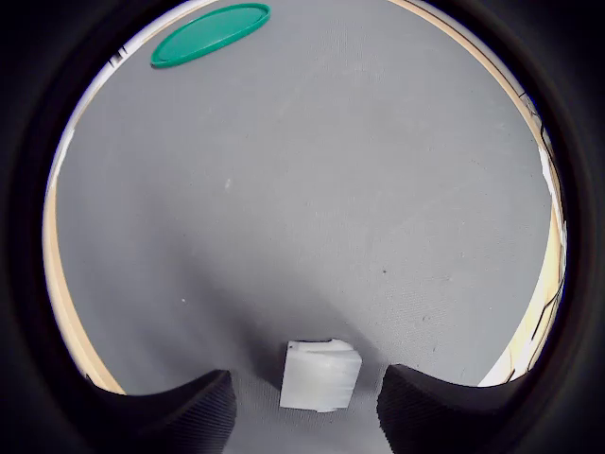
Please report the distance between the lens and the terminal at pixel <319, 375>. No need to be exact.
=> Around 7 cm.
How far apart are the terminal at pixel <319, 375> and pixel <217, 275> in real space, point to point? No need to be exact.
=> Around 5 cm.
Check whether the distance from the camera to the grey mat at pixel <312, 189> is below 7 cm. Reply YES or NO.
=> NO.
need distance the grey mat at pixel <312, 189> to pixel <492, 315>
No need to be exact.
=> Around 11 cm.
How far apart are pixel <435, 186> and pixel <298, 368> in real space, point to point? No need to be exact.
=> Around 8 cm.
